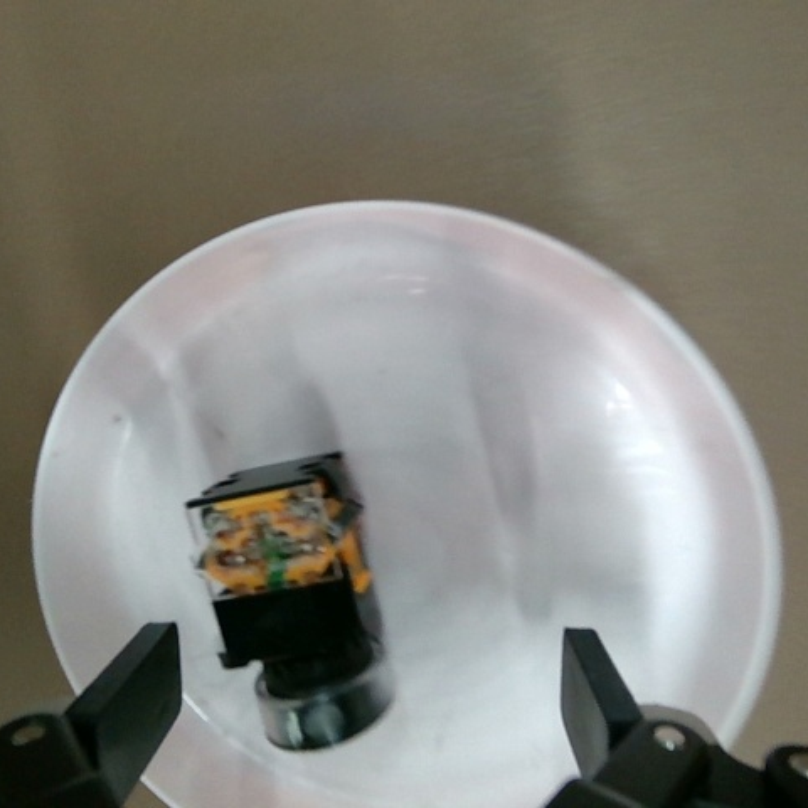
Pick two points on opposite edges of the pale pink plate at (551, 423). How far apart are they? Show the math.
Physical size ≈ 18.3 cm
Edges: (34, 505), (775, 505)
Apparent size = 775 - 34 = 741 px
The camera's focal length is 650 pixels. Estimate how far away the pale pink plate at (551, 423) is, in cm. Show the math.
Depth = focal length × physical size / apparent size = 650 × 18.3 / 741 = 16.1 cm
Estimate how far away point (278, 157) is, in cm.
16.0
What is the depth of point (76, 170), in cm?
16.6
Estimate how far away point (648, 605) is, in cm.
16.7
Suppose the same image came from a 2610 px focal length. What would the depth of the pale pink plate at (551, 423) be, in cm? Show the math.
Depth = focal length × physical size / apparent size = 2610 × 18.3 / 741 = 64.5 cm
